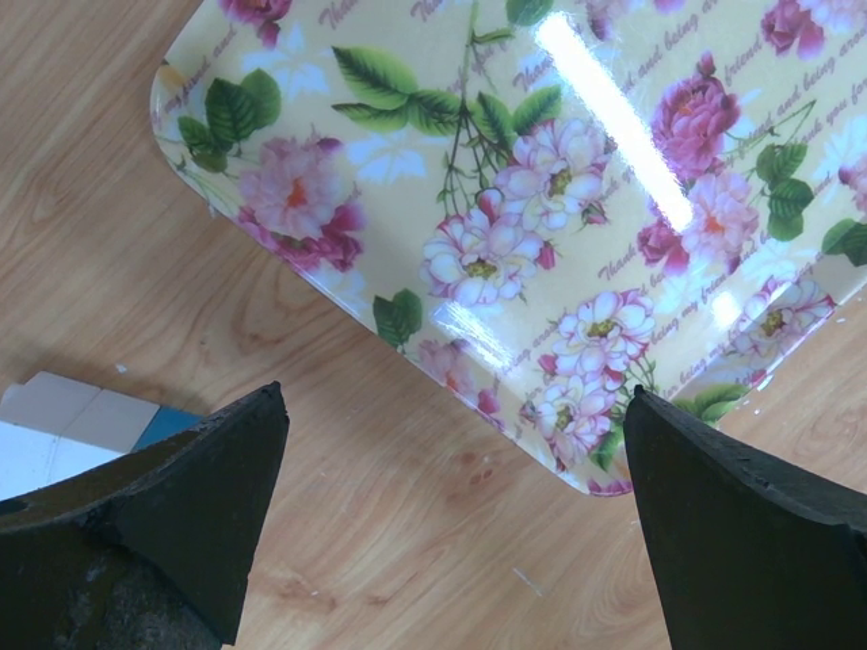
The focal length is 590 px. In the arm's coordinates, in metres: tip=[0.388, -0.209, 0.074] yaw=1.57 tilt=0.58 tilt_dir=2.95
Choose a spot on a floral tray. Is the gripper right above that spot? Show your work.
Floral tray: pixel (591, 188)
Spot straight below the gripper: (435, 330)
Offset right in the picture ≈ 0.051 m
Offset up in the picture ≈ 0.048 m
Picture right, in the arm's axes = (cos(yaw), sin(yaw)) = (cos(1.57), sin(1.57)) = (0.001, 1.000)
Picture up, in the arm's axes = (-sin(yaw), cos(yaw)) = (-1.000, 0.001)
Move = offset right × picture right + offset up × picture up = 0.051 × (0.001, 1.000) + 0.048 × (-1.000, 0.001) = (-0.048, 0.051) m
New position = tip + move = (0.388, -0.209) + (-0.048, 0.051) = (0.340, -0.158) m
Distance to move = √((-0.048)² + 0.051²) = 0.070 m
Lined up (within 0.02 m)? 0.070 ≥ 0.02, so no
